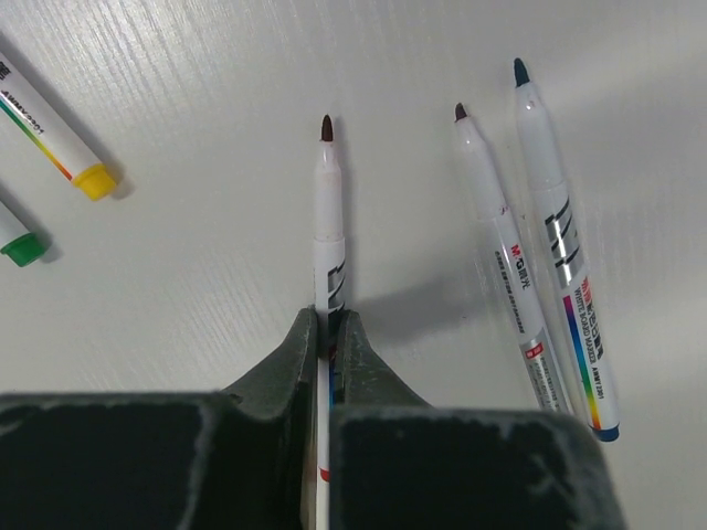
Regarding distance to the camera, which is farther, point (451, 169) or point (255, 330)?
point (255, 330)

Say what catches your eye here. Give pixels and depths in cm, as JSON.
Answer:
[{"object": "thin white pen", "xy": [328, 248], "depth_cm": 13.5}]

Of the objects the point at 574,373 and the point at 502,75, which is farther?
the point at 574,373

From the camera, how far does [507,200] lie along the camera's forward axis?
130mm

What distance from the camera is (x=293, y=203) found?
0.13 meters

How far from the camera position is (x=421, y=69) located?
118 millimetres

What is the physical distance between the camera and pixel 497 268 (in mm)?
137

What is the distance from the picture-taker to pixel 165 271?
0.14 m

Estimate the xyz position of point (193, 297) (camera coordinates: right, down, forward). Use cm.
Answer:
(-5.4, 1.0, 14.8)

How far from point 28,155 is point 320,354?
0.11 meters

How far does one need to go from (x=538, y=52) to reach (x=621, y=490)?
172 mm

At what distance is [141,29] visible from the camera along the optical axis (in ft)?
0.39

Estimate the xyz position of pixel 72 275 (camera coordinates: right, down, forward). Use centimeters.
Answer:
(-9.6, 0.3, 14.7)

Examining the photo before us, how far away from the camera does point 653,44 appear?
0.11 meters

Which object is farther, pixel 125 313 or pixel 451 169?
pixel 125 313

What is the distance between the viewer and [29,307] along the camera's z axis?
15.3cm

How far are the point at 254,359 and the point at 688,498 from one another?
0.18 m

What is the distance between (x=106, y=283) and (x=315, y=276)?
0.07 m
